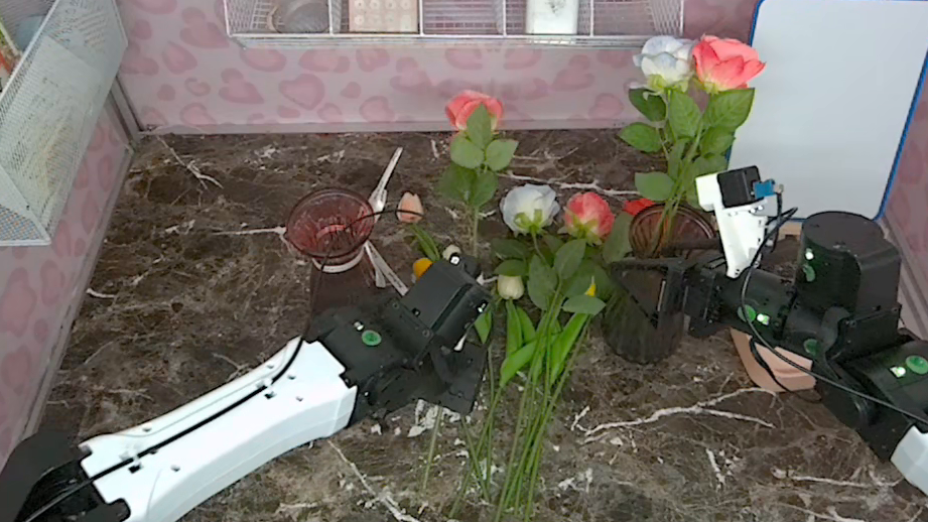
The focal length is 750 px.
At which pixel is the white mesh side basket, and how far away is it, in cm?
(12, 177), 73.7 cm
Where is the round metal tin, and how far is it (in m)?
(300, 15), 0.950 m
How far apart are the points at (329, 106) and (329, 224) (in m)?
0.393
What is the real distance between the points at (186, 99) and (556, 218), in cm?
62.8
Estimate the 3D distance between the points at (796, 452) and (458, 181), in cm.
51.2
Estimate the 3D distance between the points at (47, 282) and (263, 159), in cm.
35.2
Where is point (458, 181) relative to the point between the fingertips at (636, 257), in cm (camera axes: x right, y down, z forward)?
-17.2, -7.6, 18.5
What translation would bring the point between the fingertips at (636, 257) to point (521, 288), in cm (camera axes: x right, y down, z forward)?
-8.9, 6.6, 26.6
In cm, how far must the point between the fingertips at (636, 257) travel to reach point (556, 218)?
34.0
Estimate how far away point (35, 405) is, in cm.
98.6
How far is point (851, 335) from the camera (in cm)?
56.7
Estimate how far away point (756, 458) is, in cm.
88.6
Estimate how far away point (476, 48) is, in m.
1.157
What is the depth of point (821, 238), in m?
0.571
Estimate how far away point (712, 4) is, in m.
1.110
